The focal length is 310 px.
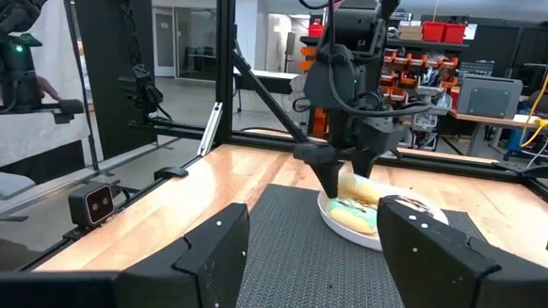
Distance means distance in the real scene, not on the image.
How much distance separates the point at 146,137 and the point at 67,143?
789mm

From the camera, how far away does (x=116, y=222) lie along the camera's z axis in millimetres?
433

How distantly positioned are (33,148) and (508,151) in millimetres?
3889

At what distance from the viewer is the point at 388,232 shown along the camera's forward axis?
0.310 feet

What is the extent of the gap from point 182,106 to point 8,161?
1756 millimetres

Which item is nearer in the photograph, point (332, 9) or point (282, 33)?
point (332, 9)

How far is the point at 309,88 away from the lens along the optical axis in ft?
1.23

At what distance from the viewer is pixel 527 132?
2.36 metres

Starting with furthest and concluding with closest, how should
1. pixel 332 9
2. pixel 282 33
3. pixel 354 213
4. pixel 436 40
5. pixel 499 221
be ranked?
pixel 282 33
pixel 436 40
pixel 499 221
pixel 354 213
pixel 332 9

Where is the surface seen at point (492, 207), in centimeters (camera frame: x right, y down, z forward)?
(40.2, 9.8, 54.4)

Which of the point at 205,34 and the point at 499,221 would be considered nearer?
the point at 499,221

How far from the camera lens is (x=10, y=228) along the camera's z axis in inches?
70.55

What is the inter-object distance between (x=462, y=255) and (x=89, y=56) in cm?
269.0

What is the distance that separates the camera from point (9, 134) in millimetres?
1858

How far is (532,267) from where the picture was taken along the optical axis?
59 mm

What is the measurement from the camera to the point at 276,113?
29.72 inches

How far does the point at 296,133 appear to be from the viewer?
0.76 metres

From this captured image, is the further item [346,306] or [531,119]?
[531,119]

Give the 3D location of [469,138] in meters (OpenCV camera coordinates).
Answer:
(1.783, -0.137, 2.725)

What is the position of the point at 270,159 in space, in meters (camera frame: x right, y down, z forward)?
(-0.007, 0.013, 0.717)

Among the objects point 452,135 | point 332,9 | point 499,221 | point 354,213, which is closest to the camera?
point 332,9

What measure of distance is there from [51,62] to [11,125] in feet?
1.49

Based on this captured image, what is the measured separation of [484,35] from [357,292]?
4.18 meters
